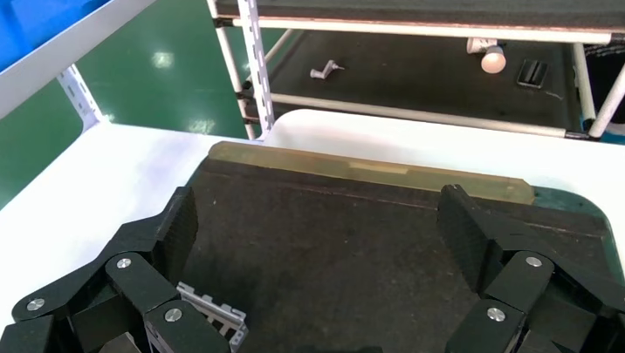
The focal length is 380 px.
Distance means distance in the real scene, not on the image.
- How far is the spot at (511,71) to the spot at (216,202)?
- 137.8 cm
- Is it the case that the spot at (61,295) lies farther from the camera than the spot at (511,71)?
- nope
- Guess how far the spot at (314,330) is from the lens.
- 37.5 cm
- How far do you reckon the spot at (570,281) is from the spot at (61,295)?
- 13.3 cm
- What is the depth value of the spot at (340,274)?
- 41.6 cm
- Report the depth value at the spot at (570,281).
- 10.4 cm
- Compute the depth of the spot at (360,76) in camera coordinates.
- 145.0 cm
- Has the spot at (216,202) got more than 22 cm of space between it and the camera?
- yep
